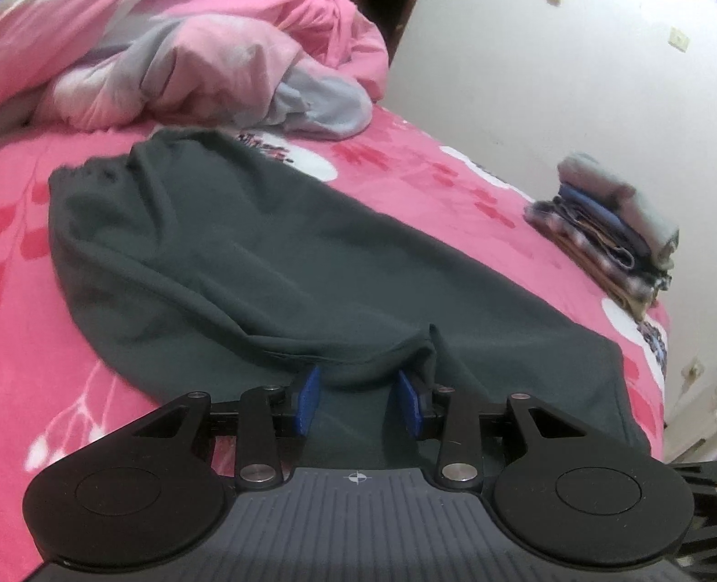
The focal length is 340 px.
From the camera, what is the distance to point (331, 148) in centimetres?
46.0

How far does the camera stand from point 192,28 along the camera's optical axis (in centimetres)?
26.1

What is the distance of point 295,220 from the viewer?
0.263 m

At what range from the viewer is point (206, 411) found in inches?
3.19

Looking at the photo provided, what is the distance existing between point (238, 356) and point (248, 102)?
365 millimetres

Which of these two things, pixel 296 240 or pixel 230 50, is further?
pixel 230 50

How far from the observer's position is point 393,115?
85.9cm

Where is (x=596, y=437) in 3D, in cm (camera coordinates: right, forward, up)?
(6.0, 6.5, -3.7)

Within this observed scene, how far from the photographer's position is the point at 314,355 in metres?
0.153

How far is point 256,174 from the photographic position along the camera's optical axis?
26.6 centimetres

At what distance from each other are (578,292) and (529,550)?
41.2 centimetres

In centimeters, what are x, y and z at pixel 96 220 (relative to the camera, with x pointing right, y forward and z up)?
(-15.9, 15.9, 4.4)

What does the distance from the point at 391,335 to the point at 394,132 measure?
61.5 centimetres

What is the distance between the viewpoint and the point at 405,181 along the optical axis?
455 mm

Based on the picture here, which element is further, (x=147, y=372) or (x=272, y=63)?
(x=272, y=63)

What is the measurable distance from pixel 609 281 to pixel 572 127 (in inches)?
42.56

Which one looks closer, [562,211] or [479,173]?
[562,211]

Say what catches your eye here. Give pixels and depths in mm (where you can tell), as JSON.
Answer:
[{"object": "bed", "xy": [449, 186], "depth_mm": 507}, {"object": "dark green garment", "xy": [248, 250]}]
